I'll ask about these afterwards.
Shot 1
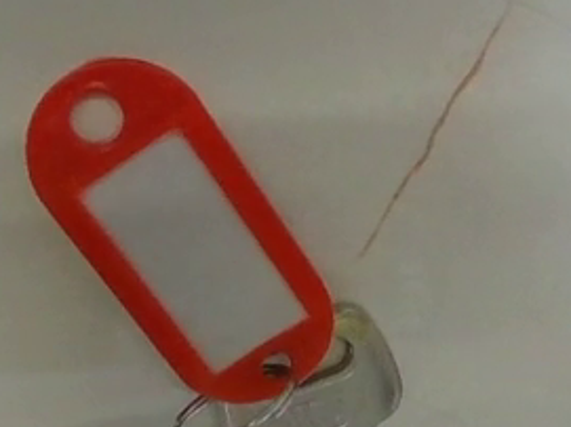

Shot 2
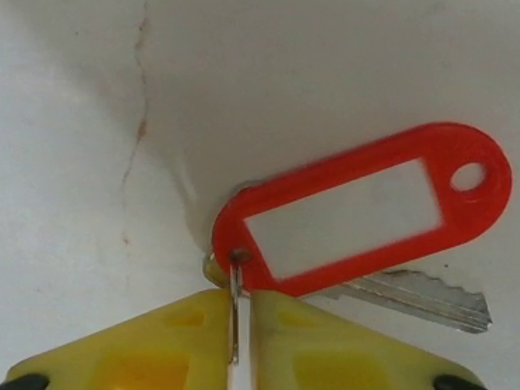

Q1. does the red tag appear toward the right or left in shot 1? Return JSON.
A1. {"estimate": "left"}

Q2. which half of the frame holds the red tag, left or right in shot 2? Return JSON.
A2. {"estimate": "right"}

